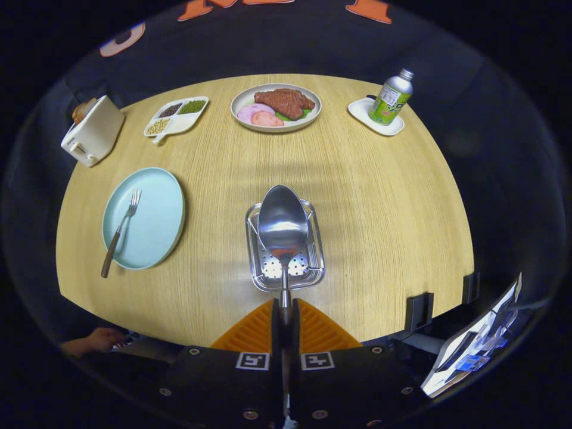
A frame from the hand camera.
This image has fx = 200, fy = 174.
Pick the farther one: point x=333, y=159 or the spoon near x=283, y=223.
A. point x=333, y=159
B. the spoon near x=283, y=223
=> A
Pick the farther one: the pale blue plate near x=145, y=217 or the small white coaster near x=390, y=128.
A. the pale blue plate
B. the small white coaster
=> B
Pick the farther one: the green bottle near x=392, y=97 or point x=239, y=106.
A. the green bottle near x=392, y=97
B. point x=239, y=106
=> B
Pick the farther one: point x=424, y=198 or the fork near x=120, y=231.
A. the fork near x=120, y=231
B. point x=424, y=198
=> B
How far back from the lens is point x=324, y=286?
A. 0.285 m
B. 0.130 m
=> A
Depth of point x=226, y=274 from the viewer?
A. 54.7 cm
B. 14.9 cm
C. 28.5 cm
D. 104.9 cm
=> C
